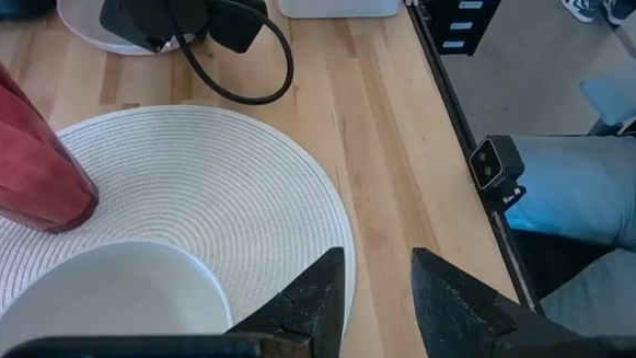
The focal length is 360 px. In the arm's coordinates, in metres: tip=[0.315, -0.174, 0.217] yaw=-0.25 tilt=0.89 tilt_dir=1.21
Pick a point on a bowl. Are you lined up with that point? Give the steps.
Bowl: at (114, 290)
Going straight down, the gripper lands at: (323, 356)
Error right in the image ≈ -0.180 m
Error up in the image ≈ 0.048 m
Image right, in the arm's axes = (cos(yaw), sin(yaw)) = (cos(-0.25), sin(-0.25)) = (0.969, -0.247)
Image up, in the arm's axes = (-sin(yaw), cos(yaw)) = (0.247, 0.969)
Move = error right × image right + error up × image up = -0.180 × (0.969, -0.247) + 0.048 × (0.247, 0.969) = (-0.163, 0.091) m
New position = tip + move = (0.315, -0.174) + (-0.163, 0.091) = (0.152, -0.083) m
Length of the move = √((-0.163)² + 0.091²) = 0.187 m
Lined up (within 0.02 m)? 0.187 ≥ 0.02, so no
